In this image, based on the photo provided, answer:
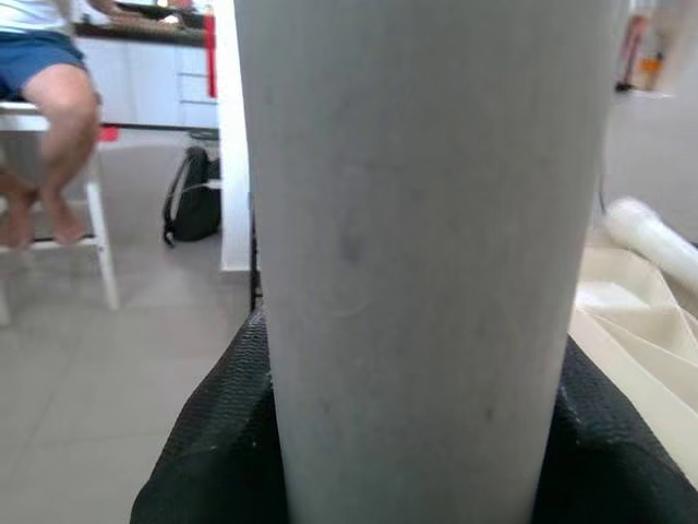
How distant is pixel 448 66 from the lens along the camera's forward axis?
45 millimetres

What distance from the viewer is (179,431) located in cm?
5.7

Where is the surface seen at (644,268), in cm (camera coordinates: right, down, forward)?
(31.8, 1.1, 47.4)

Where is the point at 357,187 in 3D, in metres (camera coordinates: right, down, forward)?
(0.001, -0.008, 0.050)

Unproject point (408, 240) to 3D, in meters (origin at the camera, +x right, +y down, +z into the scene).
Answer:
(0.007, -0.002, 0.051)

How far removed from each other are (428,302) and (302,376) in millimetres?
18

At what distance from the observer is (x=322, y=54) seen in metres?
0.047

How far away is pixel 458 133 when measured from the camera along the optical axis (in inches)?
1.85

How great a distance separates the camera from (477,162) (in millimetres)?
48

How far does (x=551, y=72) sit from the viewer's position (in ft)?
0.155

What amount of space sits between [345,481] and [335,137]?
0.138ft

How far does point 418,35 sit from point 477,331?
3.5 cm

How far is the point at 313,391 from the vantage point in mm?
54

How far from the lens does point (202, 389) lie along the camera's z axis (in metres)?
0.062

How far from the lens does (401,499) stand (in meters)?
0.055

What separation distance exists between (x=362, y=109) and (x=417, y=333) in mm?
27

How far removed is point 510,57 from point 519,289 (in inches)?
1.07
